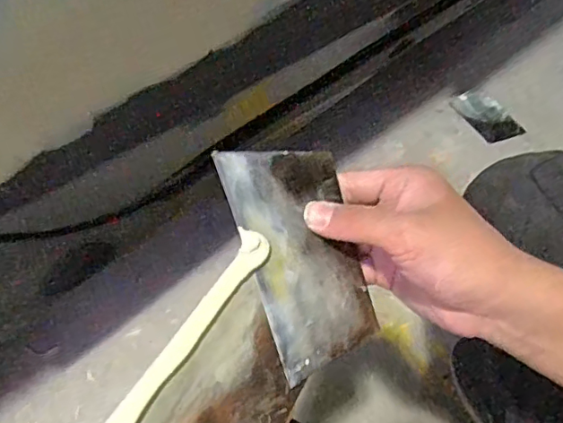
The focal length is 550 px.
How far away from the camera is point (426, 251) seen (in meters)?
0.29

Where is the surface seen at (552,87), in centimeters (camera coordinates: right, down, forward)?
(47.7, -21.9, 97.7)

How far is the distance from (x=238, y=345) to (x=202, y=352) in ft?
0.09

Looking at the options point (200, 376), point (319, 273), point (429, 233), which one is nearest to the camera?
point (200, 376)

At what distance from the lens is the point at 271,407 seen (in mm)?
298

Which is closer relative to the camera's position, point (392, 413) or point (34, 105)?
point (34, 105)

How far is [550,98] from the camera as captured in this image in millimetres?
979

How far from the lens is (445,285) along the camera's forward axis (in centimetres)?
29.6

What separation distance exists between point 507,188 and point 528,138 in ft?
1.95

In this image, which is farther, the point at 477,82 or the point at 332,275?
the point at 477,82

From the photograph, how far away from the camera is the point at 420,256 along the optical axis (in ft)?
0.96

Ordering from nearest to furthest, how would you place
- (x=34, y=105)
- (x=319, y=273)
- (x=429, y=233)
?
(x=429, y=233) → (x=319, y=273) → (x=34, y=105)

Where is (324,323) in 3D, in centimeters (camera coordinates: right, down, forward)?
(2.6, 6.7, 33.1)

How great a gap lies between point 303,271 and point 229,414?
0.09m

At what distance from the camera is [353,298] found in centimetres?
34.5

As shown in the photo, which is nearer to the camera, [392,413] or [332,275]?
[332,275]

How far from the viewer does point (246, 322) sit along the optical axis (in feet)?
0.97

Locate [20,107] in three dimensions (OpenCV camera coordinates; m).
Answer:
(-0.226, -0.089, 0.479)

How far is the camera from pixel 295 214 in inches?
12.83

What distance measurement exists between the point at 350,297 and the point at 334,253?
0.098 ft

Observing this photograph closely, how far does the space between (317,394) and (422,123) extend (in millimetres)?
480

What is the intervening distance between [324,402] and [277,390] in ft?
1.57

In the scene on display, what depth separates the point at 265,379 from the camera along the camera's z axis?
0.30 meters
